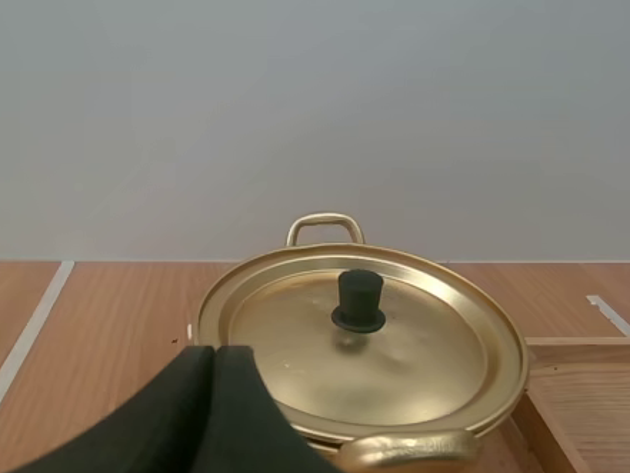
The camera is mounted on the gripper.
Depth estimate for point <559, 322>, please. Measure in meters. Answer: Close to 0.444m.
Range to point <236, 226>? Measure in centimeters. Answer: Maybe 48.2cm.
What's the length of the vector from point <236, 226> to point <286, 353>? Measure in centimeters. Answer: I'd say 23.1cm.
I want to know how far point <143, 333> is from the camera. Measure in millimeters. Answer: Depth: 392mm.
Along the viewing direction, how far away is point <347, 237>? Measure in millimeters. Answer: Looks like 499mm.
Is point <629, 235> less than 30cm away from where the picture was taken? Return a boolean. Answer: False
